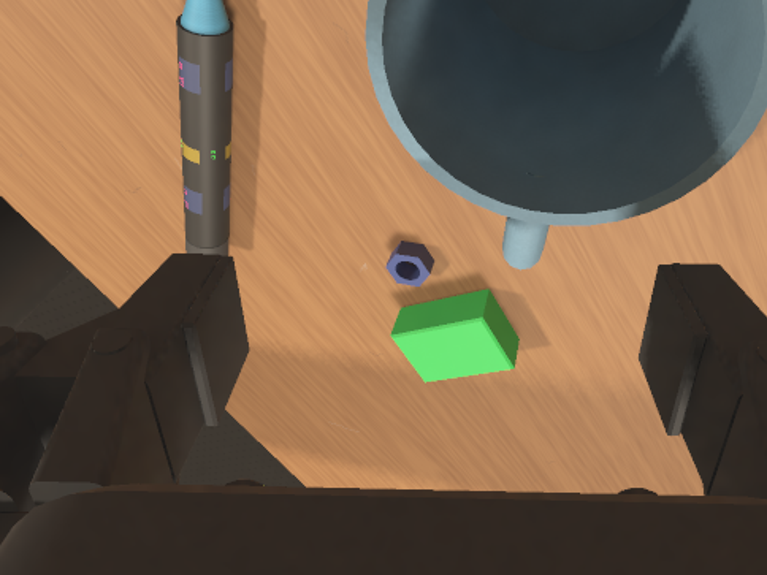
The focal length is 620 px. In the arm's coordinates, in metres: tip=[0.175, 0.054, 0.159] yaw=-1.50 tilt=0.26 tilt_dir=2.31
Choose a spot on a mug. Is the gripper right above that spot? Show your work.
Mug: at (577, 19)
Spot straight below the gripper: (521, 54)
Gap right in the image ≈ 0.016 m
Gap up in the image ≈ 0.014 m
Image right, in the arm's axes = (cos(yaw), sin(yaw)) = (cos(-1.50), sin(-1.50)) = (0.071, -0.997)
Image up, in the arm's axes = (-sin(yaw), cos(yaw)) = (0.997, 0.071)
Move = gap right × image right + gap up × image up = 0.016 × (0.071, -0.997) + 0.014 × (0.997, 0.071) = (0.015, -0.015) m
Goal = tip + move = (0.175, 0.054) + (0.015, -0.015) = (0.190, 0.039) m
Distance to move = √(0.015² + (-0.015)²) = 0.021 m
Lined up (within 0.02 m)? 0.021 ≥ 0.02, so no
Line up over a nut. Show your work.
Nut: at (408, 270)
Spot straight below the gripper: (521, 54)
Gap right in the image ≈ -0.037 m
Gap up in the image ≈ -0.098 m
Image right, in the arm's axes = (cos(yaw), sin(yaw)) = (cos(-1.50), sin(-1.50)) = (0.071, -0.997)
Image up, in the arm's axes = (-sin(yaw), cos(yaw)) = (0.997, 0.071)
Move = gap right × image right + gap up × image up = -0.037 × (0.071, -0.997) + (-0.098) × (0.997, 0.071) = (-0.100, 0.030) m
Goal = tip + move = (0.175, 0.054) + (-0.100, 0.030) = (0.075, 0.084) m
Distance to move = √((-0.100)² + 0.030²) = 0.104 m
Already lined up (within 0.02 m)? 0.104 ≥ 0.02, so no
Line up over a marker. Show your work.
Marker: at (205, 113)
Spot straight below the gripper: (521, 54)
Gap right in the image ≈ -0.104 m
Gap up in the image ≈ -0.026 m
Image right, in the arm's axes = (cos(yaw), sin(yaw)) = (cos(-1.50), sin(-1.50)) = (0.071, -0.997)
Image up, in the arm's axes = (-sin(yaw), cos(yaw)) = (0.997, 0.071)
Move = gap right × image right + gap up × image up = -0.104 × (0.071, -0.997) + (-0.026) × (0.997, 0.071) = (-0.033, 0.102) m
Goal = tip + move = (0.175, 0.054) + (-0.033, 0.102) = (0.142, 0.156) m
Distance to move = √((-0.033)² + 0.102²) = 0.107 m
Already lined up (within 0.02 m)? 0.107 ≥ 0.02, so no
